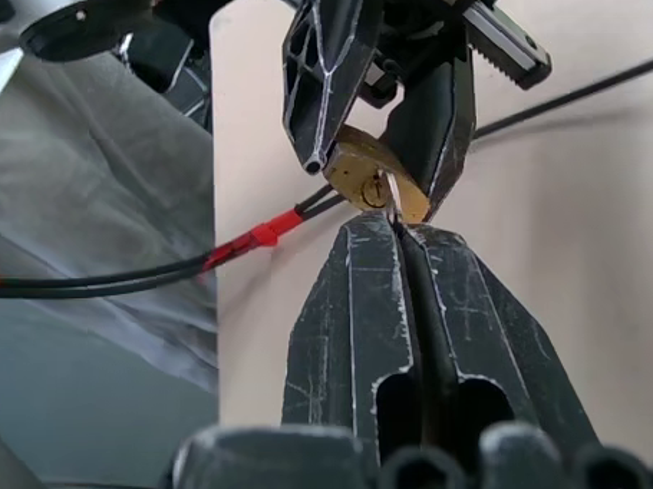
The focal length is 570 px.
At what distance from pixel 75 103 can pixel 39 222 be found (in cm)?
14.2

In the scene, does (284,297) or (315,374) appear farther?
(284,297)

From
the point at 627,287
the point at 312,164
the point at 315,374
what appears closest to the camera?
the point at 315,374

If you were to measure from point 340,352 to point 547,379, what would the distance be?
24 millimetres

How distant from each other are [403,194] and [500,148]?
186 millimetres

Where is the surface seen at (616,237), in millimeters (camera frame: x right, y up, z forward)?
(126, 3, 239)

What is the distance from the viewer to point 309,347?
0.068 meters

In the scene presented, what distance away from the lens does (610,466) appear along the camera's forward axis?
0.170ft

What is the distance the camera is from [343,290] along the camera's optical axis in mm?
71

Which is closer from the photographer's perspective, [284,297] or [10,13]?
[10,13]

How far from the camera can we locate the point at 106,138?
69.2 centimetres

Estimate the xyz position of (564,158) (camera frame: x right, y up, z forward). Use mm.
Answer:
(118, 43, 272)

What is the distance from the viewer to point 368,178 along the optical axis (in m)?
0.132

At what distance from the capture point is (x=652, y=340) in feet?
0.688

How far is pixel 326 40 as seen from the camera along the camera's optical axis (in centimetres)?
12.7

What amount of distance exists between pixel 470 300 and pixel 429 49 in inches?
4.53

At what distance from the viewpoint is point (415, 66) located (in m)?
0.168

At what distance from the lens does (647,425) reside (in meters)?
0.197

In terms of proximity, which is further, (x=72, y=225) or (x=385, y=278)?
(x=72, y=225)

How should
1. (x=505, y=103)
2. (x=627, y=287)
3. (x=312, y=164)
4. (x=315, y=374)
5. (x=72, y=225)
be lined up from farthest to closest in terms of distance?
1. (x=72, y=225)
2. (x=505, y=103)
3. (x=627, y=287)
4. (x=312, y=164)
5. (x=315, y=374)

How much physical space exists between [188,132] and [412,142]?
66.6 cm

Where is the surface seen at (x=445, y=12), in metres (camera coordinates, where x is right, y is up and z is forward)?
(0.033, 0.065, 0.153)

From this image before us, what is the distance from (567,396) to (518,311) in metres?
0.013
